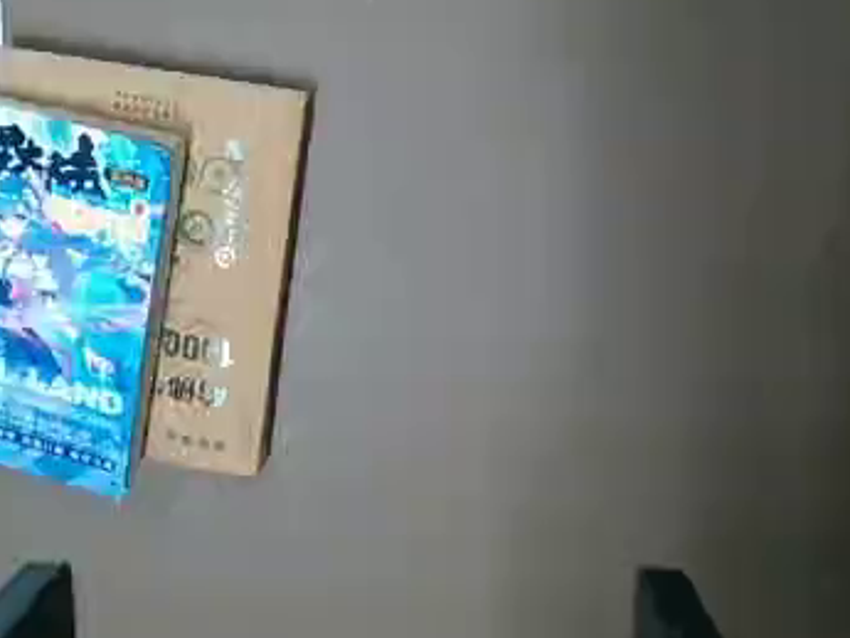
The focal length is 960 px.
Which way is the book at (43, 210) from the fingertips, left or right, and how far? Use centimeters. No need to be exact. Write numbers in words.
left by nineteen centimetres

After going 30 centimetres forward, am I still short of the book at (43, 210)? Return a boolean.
true

